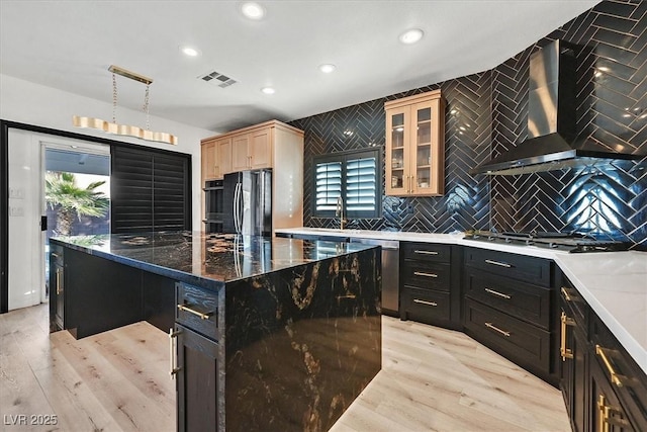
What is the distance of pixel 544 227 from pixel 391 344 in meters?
1.68

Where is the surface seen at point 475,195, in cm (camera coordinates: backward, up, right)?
(-308, 22, 164)

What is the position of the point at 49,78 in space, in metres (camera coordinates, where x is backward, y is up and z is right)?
(-3.15, 1.52, -3.03)

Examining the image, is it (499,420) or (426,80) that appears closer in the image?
(499,420)

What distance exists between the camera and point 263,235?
3.99 metres

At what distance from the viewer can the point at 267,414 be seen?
110 cm

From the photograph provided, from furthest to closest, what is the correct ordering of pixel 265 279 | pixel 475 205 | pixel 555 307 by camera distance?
pixel 475 205 → pixel 555 307 → pixel 265 279

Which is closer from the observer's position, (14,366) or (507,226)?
(14,366)

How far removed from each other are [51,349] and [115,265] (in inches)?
30.0

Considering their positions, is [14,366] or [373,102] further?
[373,102]

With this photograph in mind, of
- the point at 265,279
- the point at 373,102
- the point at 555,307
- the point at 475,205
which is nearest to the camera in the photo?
the point at 265,279

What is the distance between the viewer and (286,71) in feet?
9.89

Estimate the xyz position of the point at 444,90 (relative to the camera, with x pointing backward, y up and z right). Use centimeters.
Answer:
(-329, 144, 139)

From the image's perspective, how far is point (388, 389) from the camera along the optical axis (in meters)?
1.81

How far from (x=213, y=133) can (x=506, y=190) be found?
4.69 m

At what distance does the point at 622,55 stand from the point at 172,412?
12.1ft

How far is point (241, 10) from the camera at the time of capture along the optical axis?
210 centimetres

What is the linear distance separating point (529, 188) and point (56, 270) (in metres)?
4.34

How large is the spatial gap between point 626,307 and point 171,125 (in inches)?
207

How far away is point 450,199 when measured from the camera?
3.26 m

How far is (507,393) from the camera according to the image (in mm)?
1773

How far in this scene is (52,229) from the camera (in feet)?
11.7

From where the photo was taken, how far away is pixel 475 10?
208cm
